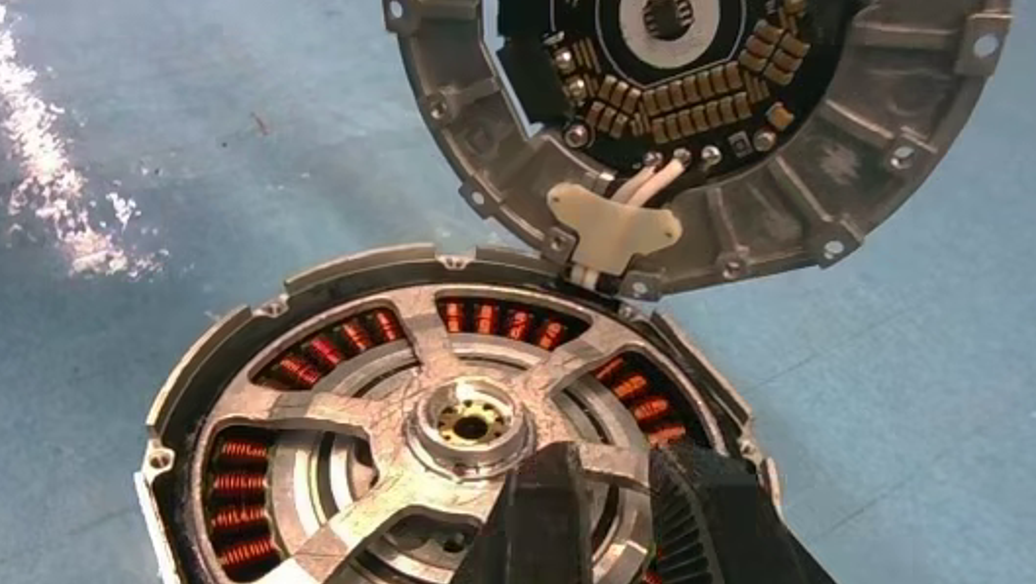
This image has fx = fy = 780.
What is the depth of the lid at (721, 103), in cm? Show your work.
Actual size ≈ 9.0 cm
Opposite edges: (420, 103), (974, 103)
Size in pixels = 974 − 420 = 554 px
Depth = focal length × actual size ÷ size in pixels = 780 × 9.0 ÷ 554 = 12.7 cm
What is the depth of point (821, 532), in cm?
15.5
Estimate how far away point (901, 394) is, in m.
0.182
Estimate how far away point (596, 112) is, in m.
0.134
